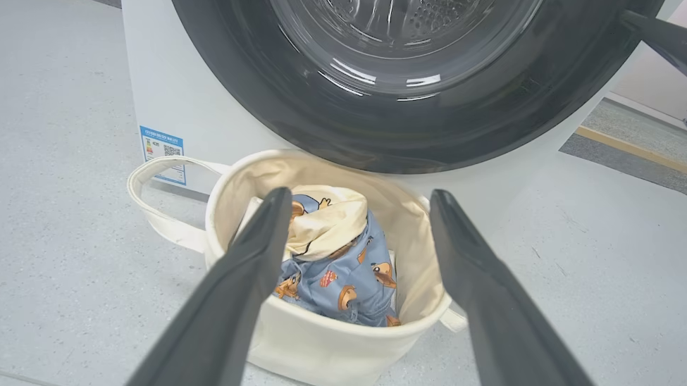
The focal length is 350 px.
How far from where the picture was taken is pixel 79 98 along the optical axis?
0.768 metres

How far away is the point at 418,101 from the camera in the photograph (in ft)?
1.389

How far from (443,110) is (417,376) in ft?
1.332

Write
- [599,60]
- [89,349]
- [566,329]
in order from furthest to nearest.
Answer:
1. [566,329]
2. [89,349]
3. [599,60]

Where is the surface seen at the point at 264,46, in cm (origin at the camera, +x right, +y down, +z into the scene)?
(-9.4, -17.4, 40.3)

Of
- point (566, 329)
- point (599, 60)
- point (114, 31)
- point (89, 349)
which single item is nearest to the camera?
point (599, 60)

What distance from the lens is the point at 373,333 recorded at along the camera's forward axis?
346 millimetres

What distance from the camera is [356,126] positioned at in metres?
0.448

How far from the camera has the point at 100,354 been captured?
1.560ft

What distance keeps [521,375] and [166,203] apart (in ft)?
2.241

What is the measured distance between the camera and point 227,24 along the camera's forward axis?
38.2 centimetres

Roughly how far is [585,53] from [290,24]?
34.0 centimetres

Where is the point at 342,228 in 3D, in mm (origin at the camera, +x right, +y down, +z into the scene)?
(0, 41, 404)

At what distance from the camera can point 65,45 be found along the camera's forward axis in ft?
2.882

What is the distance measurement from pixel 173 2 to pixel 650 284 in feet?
3.739

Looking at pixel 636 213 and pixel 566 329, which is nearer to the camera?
pixel 566 329

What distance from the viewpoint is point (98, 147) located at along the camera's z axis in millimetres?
691

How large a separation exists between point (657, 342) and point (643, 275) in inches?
7.79

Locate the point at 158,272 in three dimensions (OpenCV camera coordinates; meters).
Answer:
(-0.282, 0.121, 0.560)

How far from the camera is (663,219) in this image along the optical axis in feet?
3.325

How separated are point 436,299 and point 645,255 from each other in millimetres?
860

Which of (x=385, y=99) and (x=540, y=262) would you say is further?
(x=540, y=262)

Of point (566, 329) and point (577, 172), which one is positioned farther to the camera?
point (577, 172)
